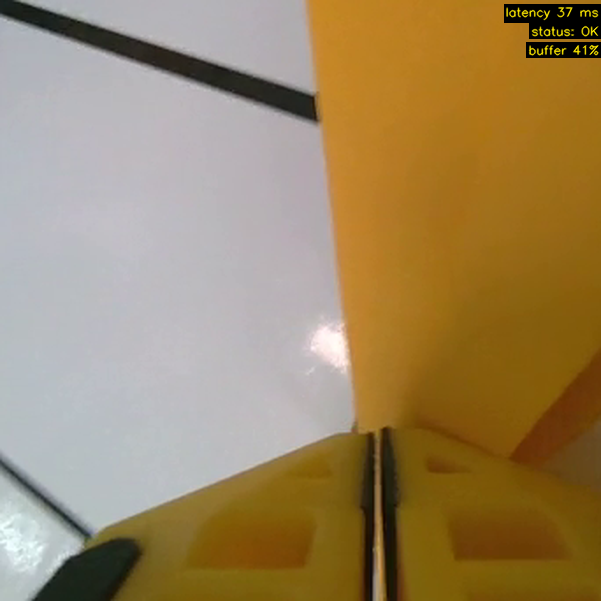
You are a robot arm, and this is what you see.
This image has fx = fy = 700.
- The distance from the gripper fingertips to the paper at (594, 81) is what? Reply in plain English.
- I estimate 5.7 cm.
